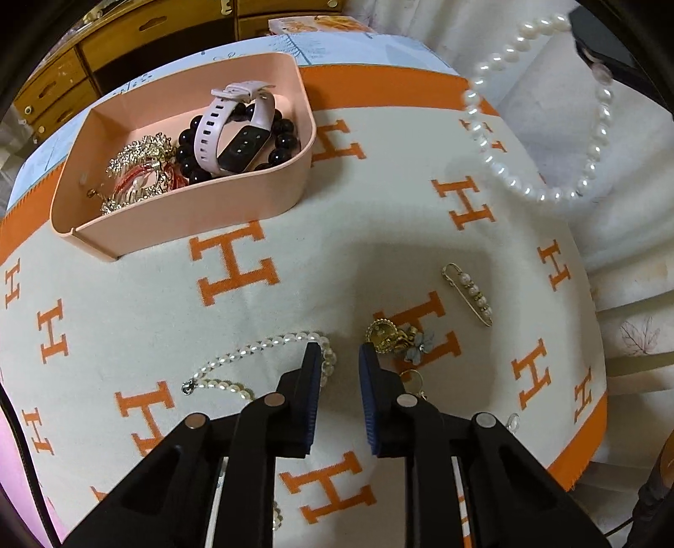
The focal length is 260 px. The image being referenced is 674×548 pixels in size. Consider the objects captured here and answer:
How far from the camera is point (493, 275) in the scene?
0.167 meters

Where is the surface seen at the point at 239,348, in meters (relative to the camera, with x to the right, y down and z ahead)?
(-0.052, 0.034, 0.131)

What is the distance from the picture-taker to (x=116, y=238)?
10.9 cm

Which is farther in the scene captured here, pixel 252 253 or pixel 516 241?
pixel 516 241

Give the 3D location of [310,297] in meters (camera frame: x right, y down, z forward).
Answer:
(-0.014, 0.006, 0.143)

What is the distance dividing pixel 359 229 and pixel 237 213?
0.241 feet

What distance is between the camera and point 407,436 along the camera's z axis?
65mm

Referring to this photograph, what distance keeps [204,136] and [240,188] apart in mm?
38

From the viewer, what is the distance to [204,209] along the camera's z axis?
119 mm

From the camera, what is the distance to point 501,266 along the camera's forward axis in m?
0.170

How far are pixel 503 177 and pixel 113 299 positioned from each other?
334 millimetres

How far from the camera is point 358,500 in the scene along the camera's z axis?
119 millimetres

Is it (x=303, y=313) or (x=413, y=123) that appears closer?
(x=303, y=313)

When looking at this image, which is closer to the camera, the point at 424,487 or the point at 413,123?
the point at 424,487

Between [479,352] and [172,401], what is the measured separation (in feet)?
0.640

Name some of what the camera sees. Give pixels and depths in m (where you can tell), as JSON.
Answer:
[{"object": "pink tray", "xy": [202, 211], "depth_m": 0.119}, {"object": "pearl pin brooch", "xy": [468, 295], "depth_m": 0.159}, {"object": "thin pearl necklace", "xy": [265, 344]}, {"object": "gold flower earring", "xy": [396, 337], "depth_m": 0.142}, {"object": "black bead bracelet", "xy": [282, 143]}, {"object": "small ring", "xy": [411, 380]}]

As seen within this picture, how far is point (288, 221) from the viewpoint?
0.151 meters

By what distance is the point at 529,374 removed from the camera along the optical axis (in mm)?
155
